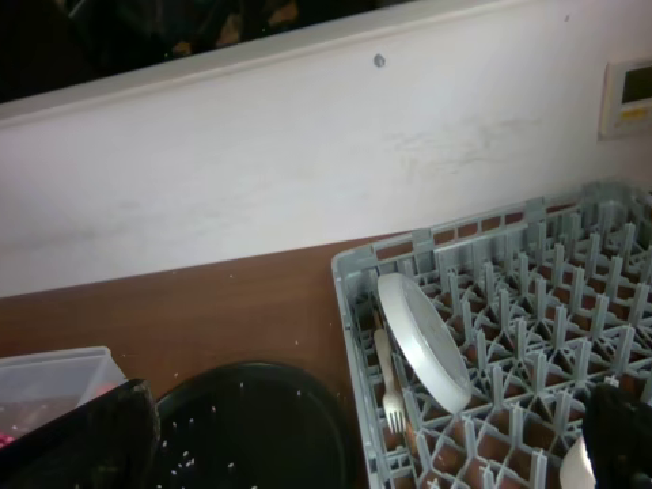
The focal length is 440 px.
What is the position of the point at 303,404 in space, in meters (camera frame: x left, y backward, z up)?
(0.030, -0.623, -0.224)

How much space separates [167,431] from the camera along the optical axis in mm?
654

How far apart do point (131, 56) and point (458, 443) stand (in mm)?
754

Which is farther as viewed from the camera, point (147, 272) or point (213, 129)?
point (147, 272)

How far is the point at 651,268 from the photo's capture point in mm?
580

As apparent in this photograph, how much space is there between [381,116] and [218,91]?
267 mm

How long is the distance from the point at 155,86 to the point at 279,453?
58.6 centimetres

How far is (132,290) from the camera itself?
97.0 cm

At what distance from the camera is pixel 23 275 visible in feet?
3.38

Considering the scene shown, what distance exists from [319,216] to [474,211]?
300 millimetres

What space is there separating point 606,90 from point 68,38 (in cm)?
86.3

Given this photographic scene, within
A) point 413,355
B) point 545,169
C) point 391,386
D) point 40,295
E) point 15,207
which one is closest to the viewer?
point 413,355

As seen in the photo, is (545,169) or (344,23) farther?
(545,169)

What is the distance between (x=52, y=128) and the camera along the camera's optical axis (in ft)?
2.61

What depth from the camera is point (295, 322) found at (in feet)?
2.50

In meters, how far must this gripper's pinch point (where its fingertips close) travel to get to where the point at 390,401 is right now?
0.49

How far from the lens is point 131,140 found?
31.37 inches

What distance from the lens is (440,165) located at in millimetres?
773

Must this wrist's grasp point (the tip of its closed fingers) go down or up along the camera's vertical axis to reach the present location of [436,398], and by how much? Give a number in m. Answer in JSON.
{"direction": "down", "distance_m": 0.125}

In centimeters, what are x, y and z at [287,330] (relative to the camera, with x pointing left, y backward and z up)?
(6.3, -75.2, -14.5)

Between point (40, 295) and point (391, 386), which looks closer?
point (391, 386)

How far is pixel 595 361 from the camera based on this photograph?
1.746ft

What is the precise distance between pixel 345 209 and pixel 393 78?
26.4 cm

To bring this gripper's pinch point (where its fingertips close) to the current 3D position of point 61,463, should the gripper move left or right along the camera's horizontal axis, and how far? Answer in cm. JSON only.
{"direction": "left", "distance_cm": 4.8}

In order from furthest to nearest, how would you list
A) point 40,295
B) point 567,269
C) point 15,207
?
point 40,295 → point 15,207 → point 567,269

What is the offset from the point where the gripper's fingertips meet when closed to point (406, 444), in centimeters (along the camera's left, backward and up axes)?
(-9.0, -43.1, -20.8)

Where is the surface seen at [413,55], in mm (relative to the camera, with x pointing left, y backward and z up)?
(-135, -661, 290)
